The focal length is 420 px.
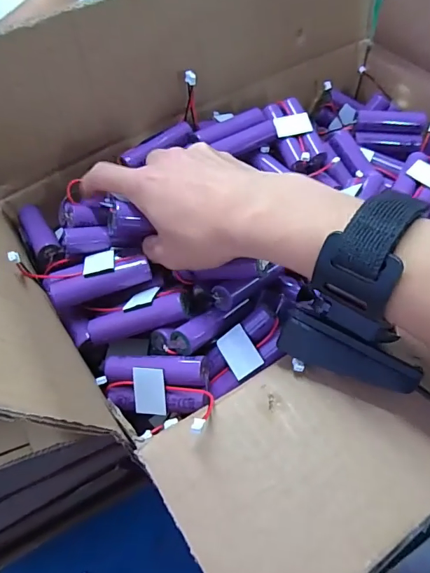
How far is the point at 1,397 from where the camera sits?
147mm

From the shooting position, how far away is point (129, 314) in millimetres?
276

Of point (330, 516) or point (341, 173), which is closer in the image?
point (330, 516)

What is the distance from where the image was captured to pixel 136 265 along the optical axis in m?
0.295

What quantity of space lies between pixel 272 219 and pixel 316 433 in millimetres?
113

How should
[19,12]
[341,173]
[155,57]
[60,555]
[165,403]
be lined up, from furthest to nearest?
[60,555] > [19,12] > [341,173] > [155,57] > [165,403]

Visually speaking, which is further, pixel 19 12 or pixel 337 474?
pixel 19 12

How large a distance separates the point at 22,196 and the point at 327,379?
0.894 ft

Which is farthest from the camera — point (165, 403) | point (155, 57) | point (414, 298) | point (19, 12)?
point (19, 12)

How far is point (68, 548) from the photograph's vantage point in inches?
36.18

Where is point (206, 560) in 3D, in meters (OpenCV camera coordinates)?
(-0.004, 0.124, 0.191)

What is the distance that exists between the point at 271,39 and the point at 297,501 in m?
0.375

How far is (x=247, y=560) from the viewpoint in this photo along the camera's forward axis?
19.0 cm

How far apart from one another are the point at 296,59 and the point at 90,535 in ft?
3.299

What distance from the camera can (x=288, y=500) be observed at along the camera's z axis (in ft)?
0.665

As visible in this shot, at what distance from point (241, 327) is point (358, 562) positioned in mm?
136

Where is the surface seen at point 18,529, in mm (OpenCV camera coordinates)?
(-318, 394, 684)

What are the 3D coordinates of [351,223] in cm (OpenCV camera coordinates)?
(5.9, -2.7, 18.3)

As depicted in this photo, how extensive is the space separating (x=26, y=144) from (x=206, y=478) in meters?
0.262

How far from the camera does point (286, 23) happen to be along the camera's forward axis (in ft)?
1.249

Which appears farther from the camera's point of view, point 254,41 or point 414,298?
point 254,41

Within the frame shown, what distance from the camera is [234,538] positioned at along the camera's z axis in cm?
19.5

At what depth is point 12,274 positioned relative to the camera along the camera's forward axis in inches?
9.65
